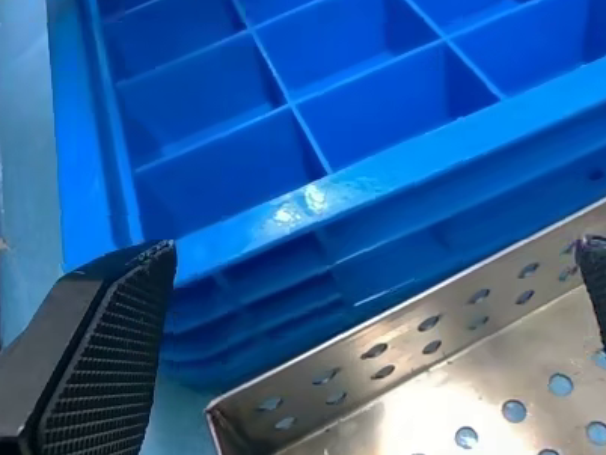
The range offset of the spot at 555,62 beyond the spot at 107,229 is 66mm.
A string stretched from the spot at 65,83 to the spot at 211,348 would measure 100mm.
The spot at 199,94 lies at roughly 226mm from the camera.
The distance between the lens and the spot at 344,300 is 175mm.
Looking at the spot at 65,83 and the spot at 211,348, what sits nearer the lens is the spot at 211,348.
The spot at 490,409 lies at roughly 170mm from the camera.
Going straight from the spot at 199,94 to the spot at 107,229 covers 95mm.
